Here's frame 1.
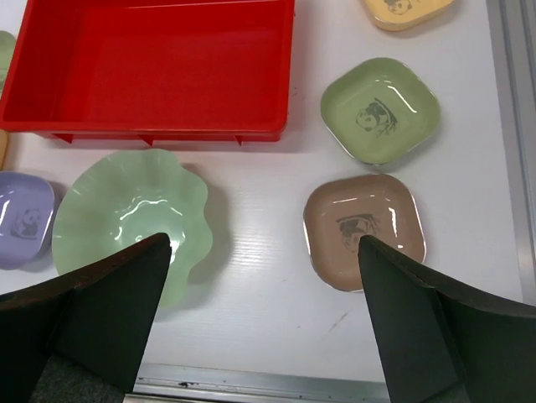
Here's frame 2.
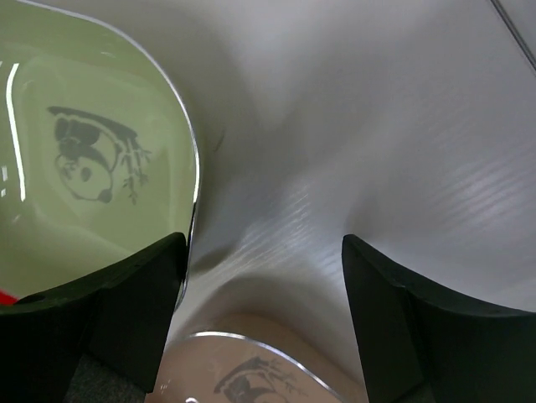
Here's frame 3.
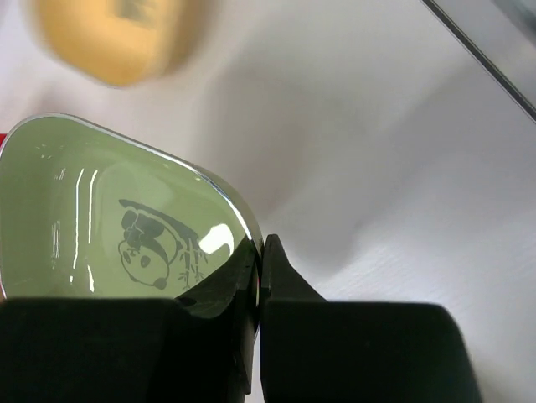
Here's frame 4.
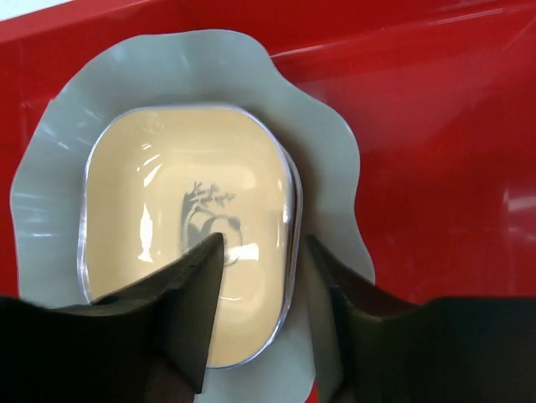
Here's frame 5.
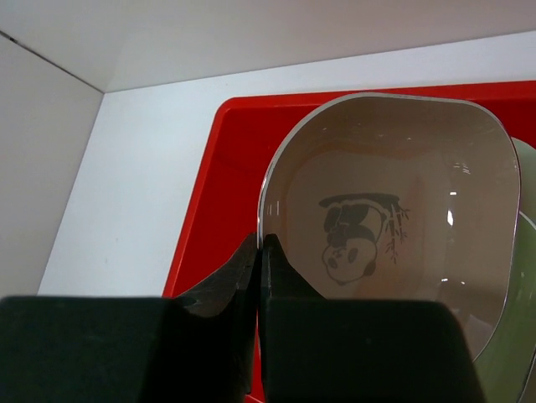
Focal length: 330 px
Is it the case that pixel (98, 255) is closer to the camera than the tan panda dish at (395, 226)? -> No.
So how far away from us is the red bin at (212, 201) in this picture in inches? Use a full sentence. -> The depth of the red bin at (212, 201) is 12.4 in.
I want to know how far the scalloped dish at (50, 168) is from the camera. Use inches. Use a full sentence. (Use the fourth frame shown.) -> Relative to the camera, the scalloped dish at (50, 168) sits at a depth of 8.3 in.
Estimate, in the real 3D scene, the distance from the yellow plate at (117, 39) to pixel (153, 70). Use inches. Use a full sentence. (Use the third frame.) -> A string stretched from the yellow plate at (117, 39) to pixel (153, 70) would measure 1.6 in.
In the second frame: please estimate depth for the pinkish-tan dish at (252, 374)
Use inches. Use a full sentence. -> From the lens, the pinkish-tan dish at (252, 374) is about 7.9 in away.
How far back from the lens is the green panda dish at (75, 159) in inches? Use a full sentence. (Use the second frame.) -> From where the picture was taken, the green panda dish at (75, 159) is about 6.9 in away.
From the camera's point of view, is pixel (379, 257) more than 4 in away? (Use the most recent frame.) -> Yes.
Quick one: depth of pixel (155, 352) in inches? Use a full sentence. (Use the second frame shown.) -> Pixel (155, 352) appears at a camera distance of 4.4 in.
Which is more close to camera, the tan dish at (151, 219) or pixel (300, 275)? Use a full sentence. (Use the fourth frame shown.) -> The tan dish at (151, 219) and pixel (300, 275) differ in depth, and the closer of them is pixel (300, 275).
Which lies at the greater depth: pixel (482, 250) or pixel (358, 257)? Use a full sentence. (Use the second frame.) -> Of the two, pixel (482, 250) and pixel (358, 257), the farther is pixel (482, 250).
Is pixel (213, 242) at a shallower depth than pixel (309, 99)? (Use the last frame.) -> No.
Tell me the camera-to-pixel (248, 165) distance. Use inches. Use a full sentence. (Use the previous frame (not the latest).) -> From the lens, pixel (248, 165) is about 7.5 in away.
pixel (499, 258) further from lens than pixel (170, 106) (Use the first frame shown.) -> No.
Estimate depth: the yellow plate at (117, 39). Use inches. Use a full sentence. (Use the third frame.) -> The estimated depth of the yellow plate at (117, 39) from the camera is 10.0 in.
